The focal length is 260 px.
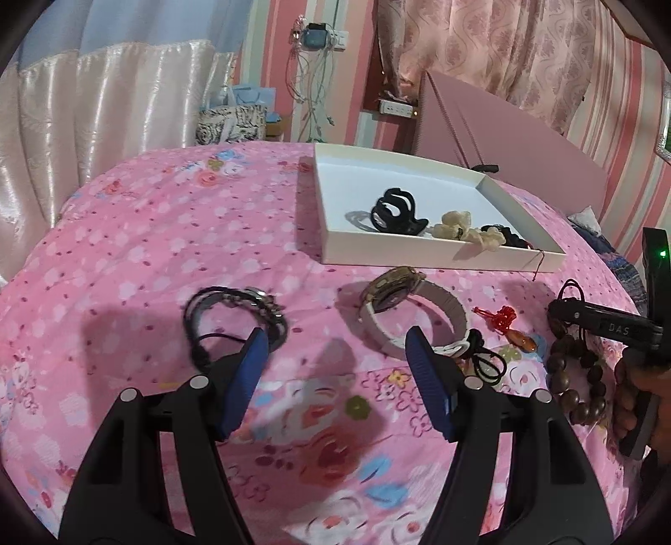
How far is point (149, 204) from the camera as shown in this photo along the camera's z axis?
9.02 inches

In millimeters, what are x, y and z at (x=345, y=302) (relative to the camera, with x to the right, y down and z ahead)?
(8, 24, 183)

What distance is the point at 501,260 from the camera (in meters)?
0.229

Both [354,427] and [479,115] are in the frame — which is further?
[479,115]

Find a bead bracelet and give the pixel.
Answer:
(583, 377)

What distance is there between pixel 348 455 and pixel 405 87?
1.227 m

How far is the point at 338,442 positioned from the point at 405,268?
11.1 centimetres

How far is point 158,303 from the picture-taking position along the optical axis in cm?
15.2

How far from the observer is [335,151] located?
36.8cm

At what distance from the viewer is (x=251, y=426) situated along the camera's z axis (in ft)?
0.358

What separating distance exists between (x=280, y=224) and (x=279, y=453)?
0.644 feet

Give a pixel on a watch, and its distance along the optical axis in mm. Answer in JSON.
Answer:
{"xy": [415, 310], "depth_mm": 187}

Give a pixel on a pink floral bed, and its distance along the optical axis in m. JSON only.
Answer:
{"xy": [168, 235], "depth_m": 0.203}

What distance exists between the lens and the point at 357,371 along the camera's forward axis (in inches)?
5.65

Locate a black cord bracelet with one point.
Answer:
(235, 310)

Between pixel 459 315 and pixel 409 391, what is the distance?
64 mm

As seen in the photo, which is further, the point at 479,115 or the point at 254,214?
the point at 479,115

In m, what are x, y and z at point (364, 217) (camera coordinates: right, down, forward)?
(0.031, -0.053, 0.274)

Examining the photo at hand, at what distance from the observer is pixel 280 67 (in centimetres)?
80.6

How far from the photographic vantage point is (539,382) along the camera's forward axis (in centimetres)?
14.0

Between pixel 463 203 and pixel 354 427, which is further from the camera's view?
pixel 463 203
